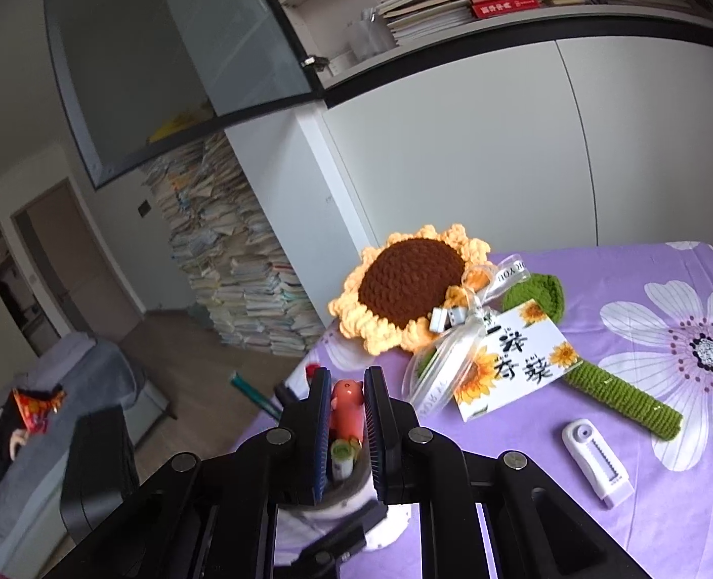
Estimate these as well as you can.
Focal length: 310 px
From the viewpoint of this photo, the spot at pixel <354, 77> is 55.2 cm away.
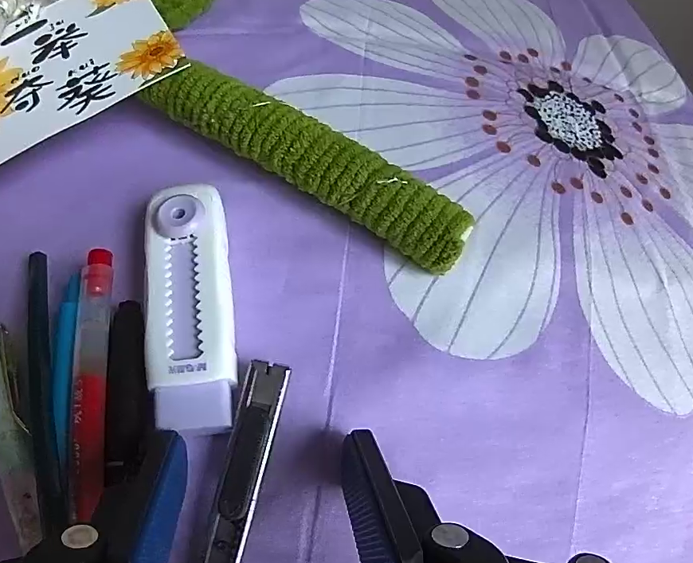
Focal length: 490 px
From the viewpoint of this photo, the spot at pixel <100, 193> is 15.8 cm away.
